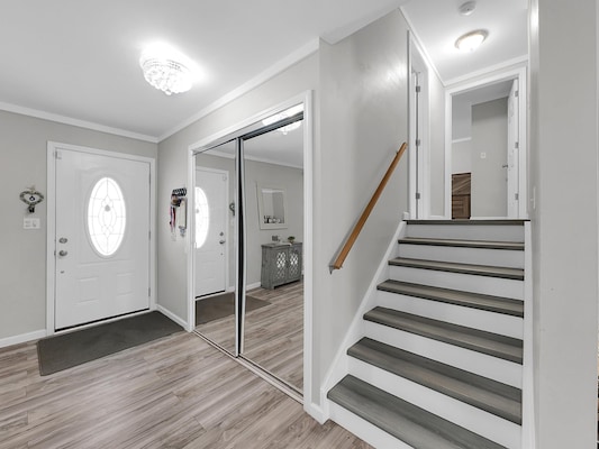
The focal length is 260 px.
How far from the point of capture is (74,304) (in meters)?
2.97

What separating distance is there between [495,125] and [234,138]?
168 inches

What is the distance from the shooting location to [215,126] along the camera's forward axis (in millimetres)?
2726

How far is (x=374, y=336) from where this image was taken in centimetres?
213

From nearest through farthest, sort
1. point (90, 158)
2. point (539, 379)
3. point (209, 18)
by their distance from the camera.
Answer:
1. point (539, 379)
2. point (209, 18)
3. point (90, 158)

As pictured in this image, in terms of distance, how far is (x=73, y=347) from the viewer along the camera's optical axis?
258 cm

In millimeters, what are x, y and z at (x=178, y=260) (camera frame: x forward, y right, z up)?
(3294, -1593, -470)

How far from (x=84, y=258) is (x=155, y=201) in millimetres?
1137

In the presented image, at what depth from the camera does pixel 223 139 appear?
268 centimetres

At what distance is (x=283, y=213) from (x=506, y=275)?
1734 millimetres

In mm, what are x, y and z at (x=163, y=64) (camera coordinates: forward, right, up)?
(1933, -1051, 1228)

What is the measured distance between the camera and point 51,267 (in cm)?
280

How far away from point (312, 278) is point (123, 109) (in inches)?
111

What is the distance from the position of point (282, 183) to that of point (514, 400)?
2100 mm

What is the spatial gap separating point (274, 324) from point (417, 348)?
4.84 feet

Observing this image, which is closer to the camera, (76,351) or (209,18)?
(209,18)

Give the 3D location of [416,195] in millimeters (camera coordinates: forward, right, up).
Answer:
(3229, 1348, 341)

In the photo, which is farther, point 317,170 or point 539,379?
point 317,170

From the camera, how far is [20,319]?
2614 millimetres

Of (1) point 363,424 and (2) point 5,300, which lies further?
(2) point 5,300

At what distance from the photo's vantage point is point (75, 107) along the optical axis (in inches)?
106

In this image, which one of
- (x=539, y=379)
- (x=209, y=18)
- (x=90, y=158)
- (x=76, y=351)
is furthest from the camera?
(x=90, y=158)

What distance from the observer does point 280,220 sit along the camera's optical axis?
2.54m
